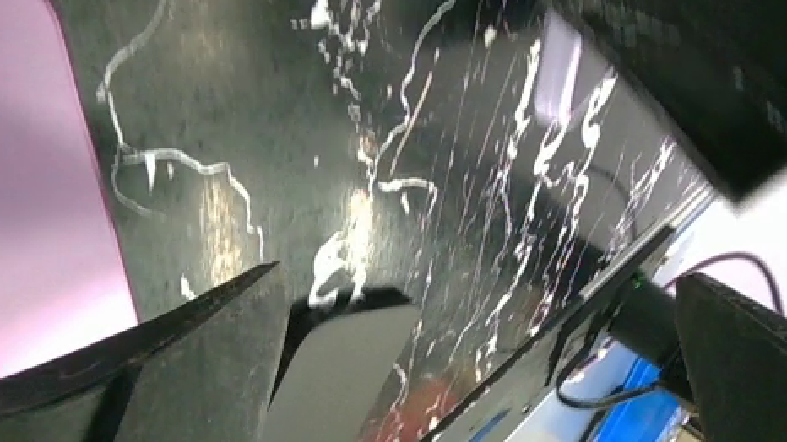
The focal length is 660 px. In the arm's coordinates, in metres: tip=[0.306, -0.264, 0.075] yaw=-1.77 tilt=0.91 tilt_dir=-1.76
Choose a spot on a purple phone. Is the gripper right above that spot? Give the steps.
Purple phone: pixel (37, 274)
Going straight down, the gripper lands at: (295, 152)
Error right in the picture ≈ -0.063 m
Error up in the picture ≈ 0.020 m (as if seen from straight overhead; perspective puts the point's pixel below the landing spot)
Picture right, in the arm's axes = (cos(yaw), sin(yaw)) = (cos(-1.77), sin(-1.77)) = (-0.198, -0.980)
Picture up, in the arm's axes = (-sin(yaw), cos(yaw)) = (0.980, -0.198)
Move = error right × picture right + error up × picture up = -0.063 × (-0.198, -0.980) + 0.020 × (0.980, -0.198) = (0.032, 0.058) m
Goal = tip + move = (0.306, -0.264) + (0.032, 0.058) = (0.338, -0.206) m
Distance to move = √(0.032² + 0.058²) = 0.066 m
Lined up (within 0.02 m)? 0.066 ≥ 0.02, so no
